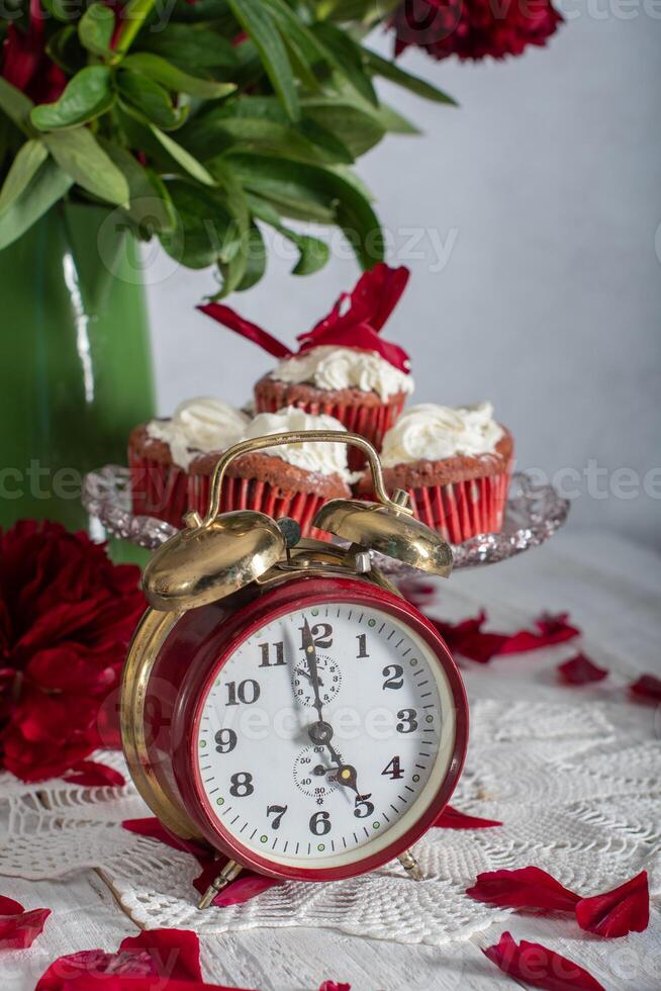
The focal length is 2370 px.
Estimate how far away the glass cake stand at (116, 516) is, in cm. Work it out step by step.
Endpoints: (87, 516), (565, 523)
True size ≈ 20.9 cm
Apparent size = sqrt((565 - 87)^2 + (523 - 516)^2) = 478 px
Depth = focal length * true size / apparent size = 2370 * 20.9 / 478 = 103.6 cm
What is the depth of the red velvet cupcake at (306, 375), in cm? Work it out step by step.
Endpoints: (197, 307), (397, 307)
True size ≈ 8.8 cm
Apparent size = 397 - 197 = 200 px
Depth = focal length * true size / apparent size = 2370 * 8.8 / 200 = 104.3 cm
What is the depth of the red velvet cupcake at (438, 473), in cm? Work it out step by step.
Endpoints: (453, 407), (453, 545)
True size ≈ 6.0 cm
Apparent size = 545 - 407 = 138 px
Depth = focal length * true size / apparent size = 2370 * 6.0 / 138 = 103.0 cm
